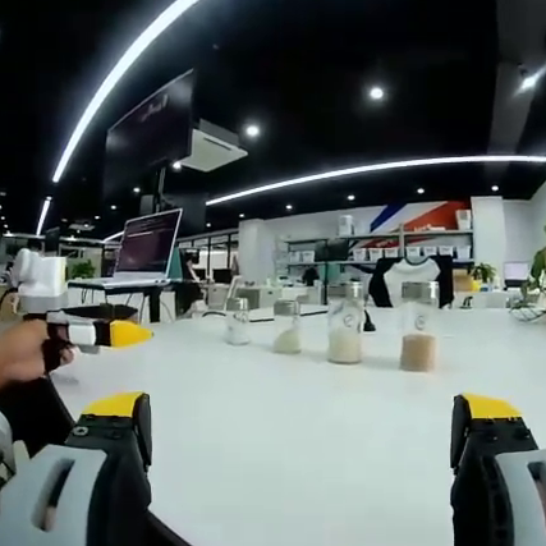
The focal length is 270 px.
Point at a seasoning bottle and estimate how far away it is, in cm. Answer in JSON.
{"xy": [345, 297], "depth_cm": 38.1}
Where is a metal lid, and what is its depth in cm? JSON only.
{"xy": [413, 290], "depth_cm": 33.7}
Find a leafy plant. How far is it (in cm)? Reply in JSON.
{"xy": [485, 271], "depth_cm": 256.0}
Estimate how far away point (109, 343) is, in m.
0.22
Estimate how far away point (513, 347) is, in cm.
37.5
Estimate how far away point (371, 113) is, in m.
2.85
